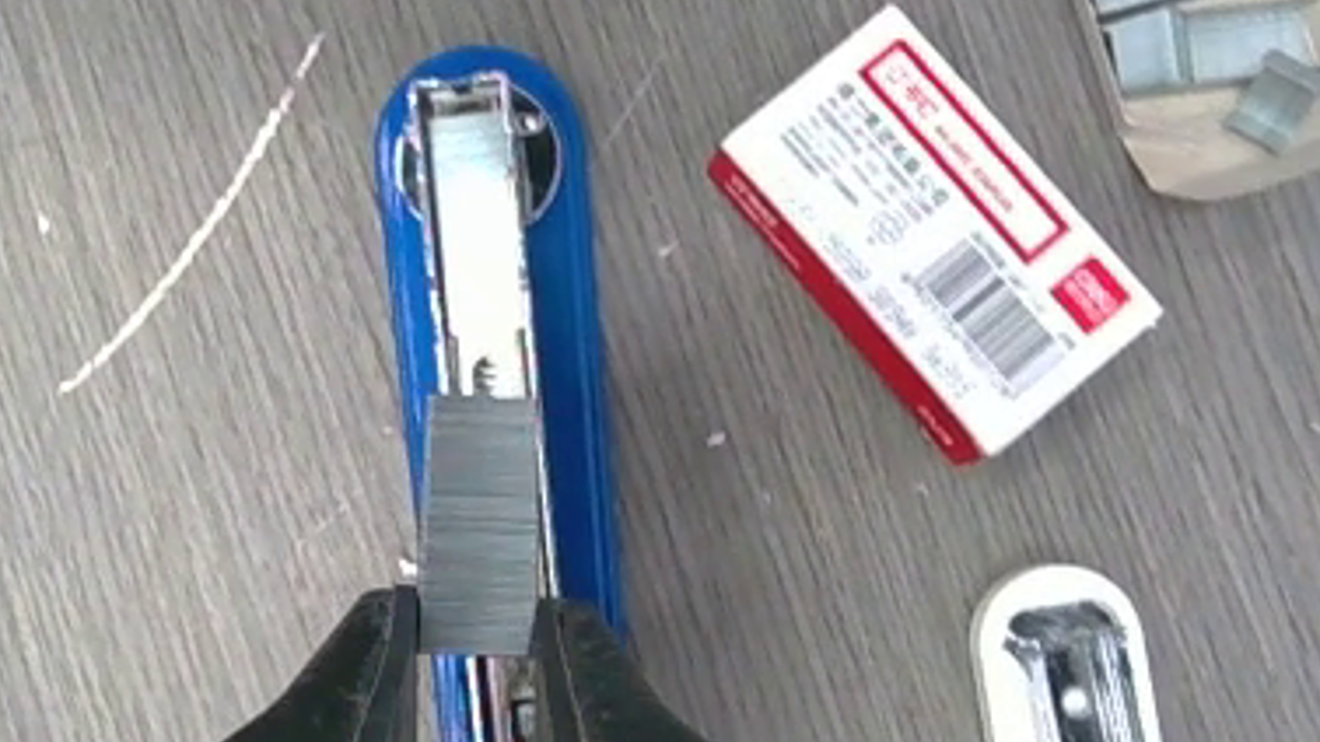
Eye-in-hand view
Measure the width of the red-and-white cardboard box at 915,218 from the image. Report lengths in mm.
41 millimetres
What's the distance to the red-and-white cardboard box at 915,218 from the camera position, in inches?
8.8 inches
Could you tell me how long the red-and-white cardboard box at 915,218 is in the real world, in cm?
6.7 centimetres
